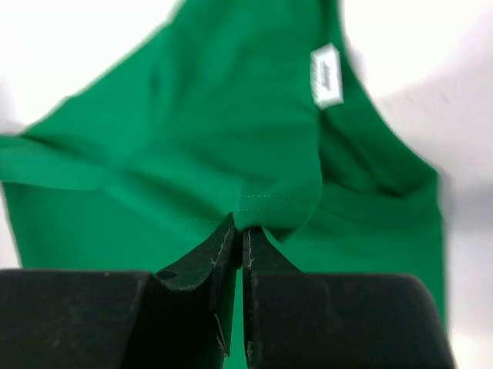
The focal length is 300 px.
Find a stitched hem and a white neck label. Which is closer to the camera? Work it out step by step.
Stitched hem: pixel (273, 208), depth ~ 13.9 cm
White neck label: pixel (327, 74), depth ~ 17.7 cm
Depths: 13.9 < 17.7
Closer to the camera: stitched hem
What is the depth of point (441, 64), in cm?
15.9
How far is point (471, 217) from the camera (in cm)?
16.1
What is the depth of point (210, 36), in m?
0.21
